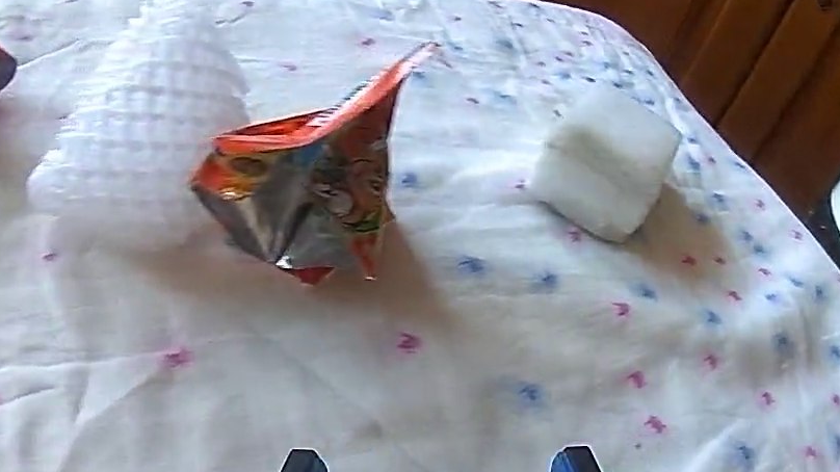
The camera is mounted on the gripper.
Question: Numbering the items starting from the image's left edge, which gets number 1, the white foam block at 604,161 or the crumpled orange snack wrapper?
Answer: the crumpled orange snack wrapper

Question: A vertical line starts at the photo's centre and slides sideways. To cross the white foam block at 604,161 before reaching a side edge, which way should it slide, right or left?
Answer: right

